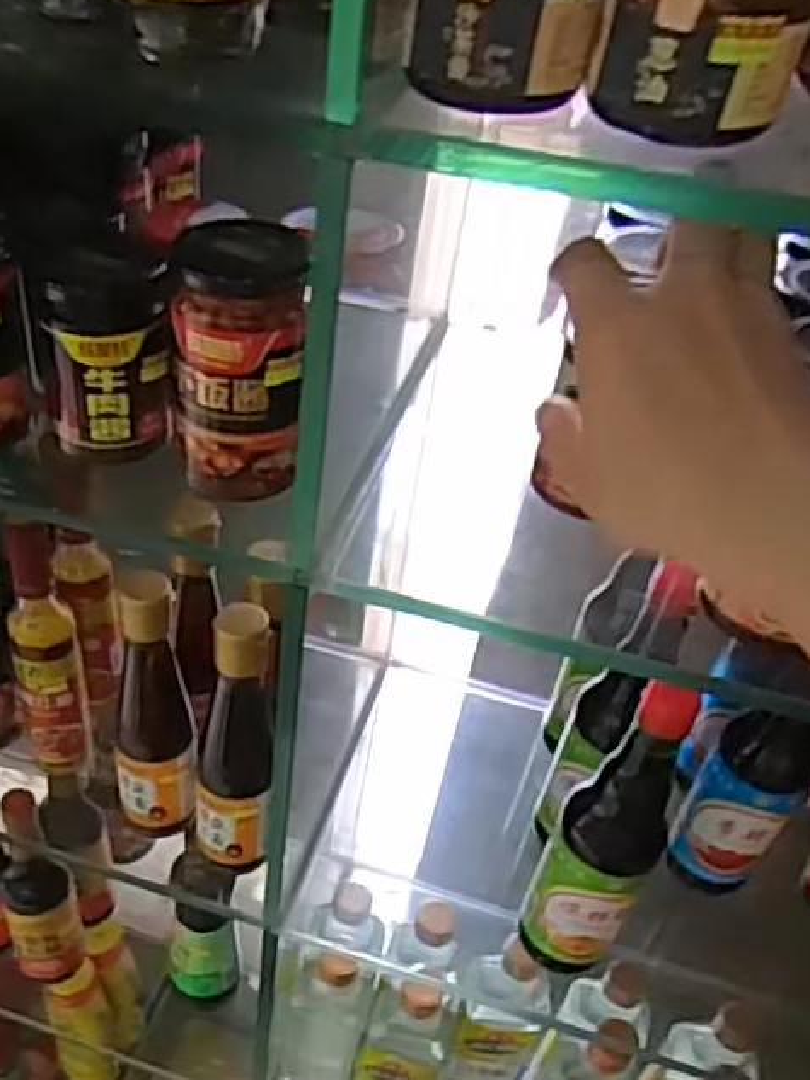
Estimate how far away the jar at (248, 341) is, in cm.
48.4
